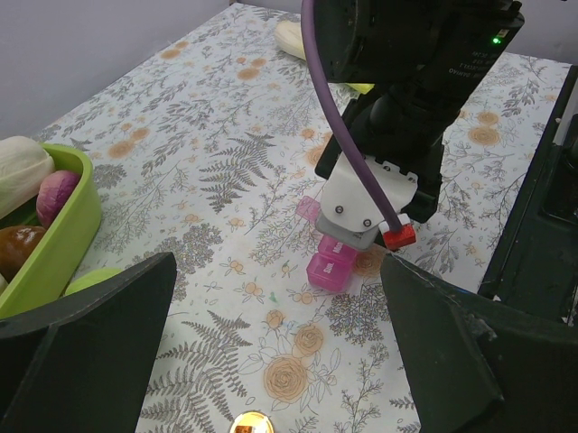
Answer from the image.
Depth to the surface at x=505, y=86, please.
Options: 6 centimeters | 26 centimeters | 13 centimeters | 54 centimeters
54 centimeters
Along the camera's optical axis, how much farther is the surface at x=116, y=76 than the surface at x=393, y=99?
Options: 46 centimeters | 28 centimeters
46 centimeters
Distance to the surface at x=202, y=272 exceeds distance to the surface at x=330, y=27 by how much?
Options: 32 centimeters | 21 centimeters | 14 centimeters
21 centimeters
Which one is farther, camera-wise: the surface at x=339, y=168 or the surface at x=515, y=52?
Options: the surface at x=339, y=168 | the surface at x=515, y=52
the surface at x=515, y=52
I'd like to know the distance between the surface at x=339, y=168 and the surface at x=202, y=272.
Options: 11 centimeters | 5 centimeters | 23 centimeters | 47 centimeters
23 centimeters
